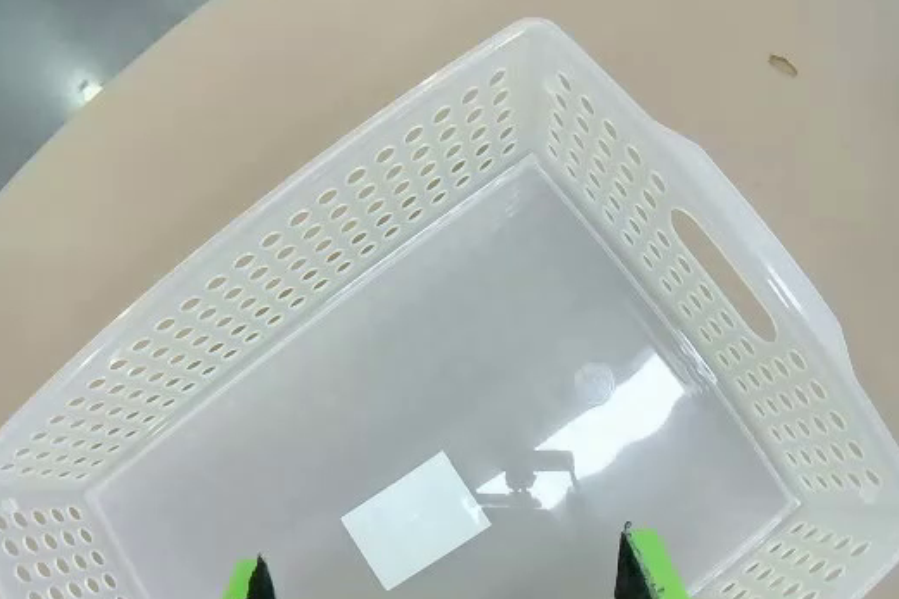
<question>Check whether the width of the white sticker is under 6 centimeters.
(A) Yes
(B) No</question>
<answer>(A) Yes</answer>
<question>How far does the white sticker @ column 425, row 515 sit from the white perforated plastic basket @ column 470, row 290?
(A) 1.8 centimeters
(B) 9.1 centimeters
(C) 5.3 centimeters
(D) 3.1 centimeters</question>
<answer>(B) 9.1 centimeters</answer>
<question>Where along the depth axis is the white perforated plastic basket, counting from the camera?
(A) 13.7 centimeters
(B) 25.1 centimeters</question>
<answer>(B) 25.1 centimeters</answer>
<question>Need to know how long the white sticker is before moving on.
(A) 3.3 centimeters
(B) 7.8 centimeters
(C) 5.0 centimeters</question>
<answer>(C) 5.0 centimeters</answer>
